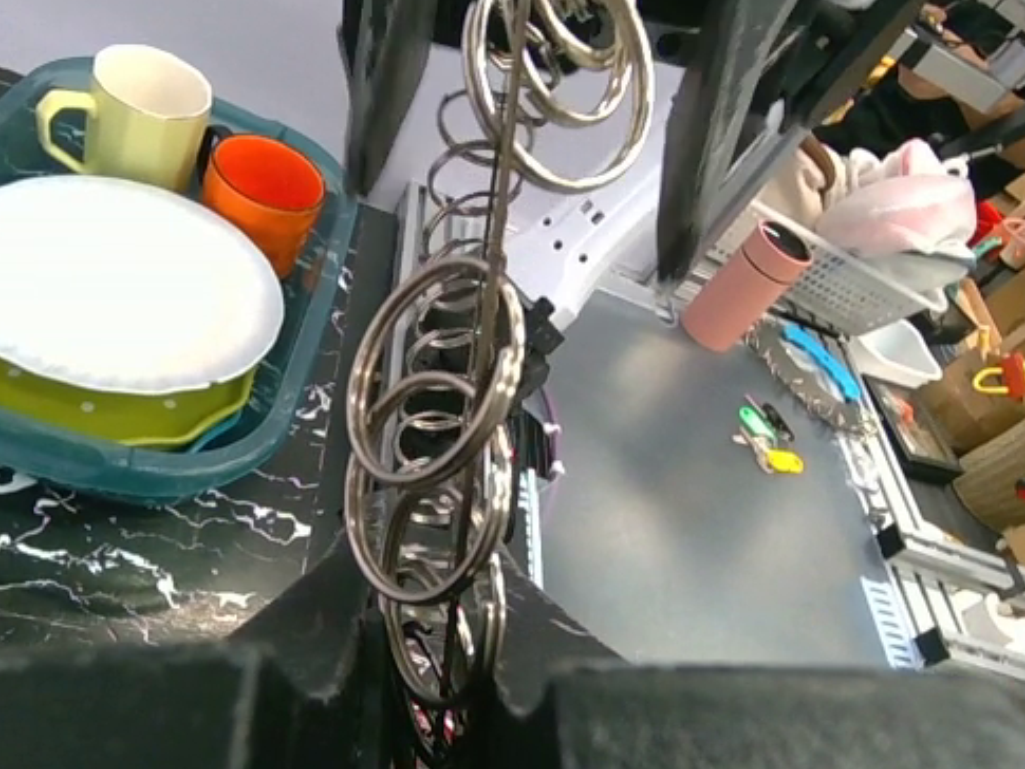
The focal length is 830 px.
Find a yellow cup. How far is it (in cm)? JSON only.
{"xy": [146, 108], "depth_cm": 58.8}
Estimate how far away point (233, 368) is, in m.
0.501
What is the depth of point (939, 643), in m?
0.712
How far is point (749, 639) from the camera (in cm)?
64.3
